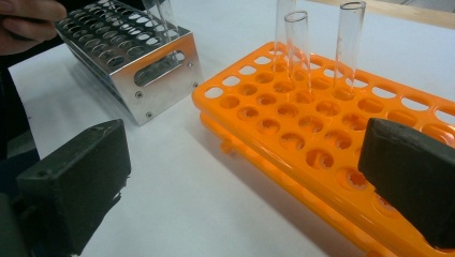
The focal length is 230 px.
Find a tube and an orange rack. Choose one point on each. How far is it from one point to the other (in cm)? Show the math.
Tube: pixel (351, 36), depth ~ 16.0 cm
Orange rack: pixel (294, 130), depth ~ 17.3 cm
Offset in the image plane ~ 7.4 cm
Depth offset = 17.3 - 16.0 = 1.3 cm
Straight-line distance = sqrt(offset in the image plane**2 + depth offset**2) = sqrt(7.4**2 + 1.3**2) = 7.5 cm
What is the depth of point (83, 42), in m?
0.281
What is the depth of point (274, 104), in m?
0.195
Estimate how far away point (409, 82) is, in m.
0.257
